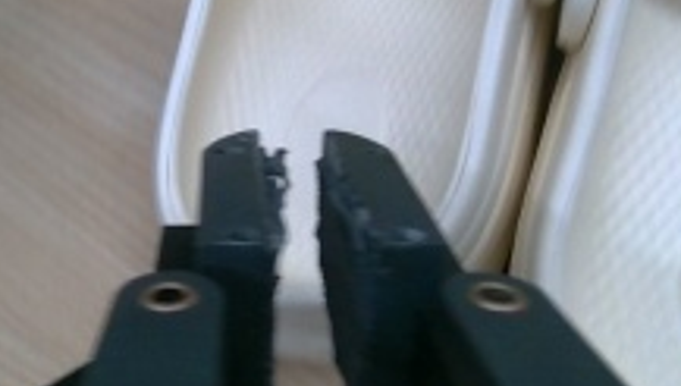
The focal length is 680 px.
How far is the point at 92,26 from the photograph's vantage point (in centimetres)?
24.2

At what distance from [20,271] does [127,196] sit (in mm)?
39

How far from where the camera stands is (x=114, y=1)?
24.7cm

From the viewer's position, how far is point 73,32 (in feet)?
0.793

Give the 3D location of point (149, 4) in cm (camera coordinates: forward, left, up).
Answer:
(24.4, 7.1, 7.0)

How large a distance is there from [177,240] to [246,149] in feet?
0.082

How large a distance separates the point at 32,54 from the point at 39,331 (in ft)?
0.357

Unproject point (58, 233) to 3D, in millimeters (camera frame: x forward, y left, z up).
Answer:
(202, 87, -13)

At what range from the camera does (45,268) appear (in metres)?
0.197

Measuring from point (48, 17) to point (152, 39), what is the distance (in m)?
0.048

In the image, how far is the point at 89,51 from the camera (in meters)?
0.236

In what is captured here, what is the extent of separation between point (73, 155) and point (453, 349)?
0.176 m

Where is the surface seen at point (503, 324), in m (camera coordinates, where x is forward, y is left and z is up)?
(0.072, -0.016, -0.013)

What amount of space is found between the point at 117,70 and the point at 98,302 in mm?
85

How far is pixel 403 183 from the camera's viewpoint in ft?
0.304

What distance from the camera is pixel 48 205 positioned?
207 millimetres

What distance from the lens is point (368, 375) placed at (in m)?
0.082

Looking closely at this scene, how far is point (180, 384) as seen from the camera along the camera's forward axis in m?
0.060
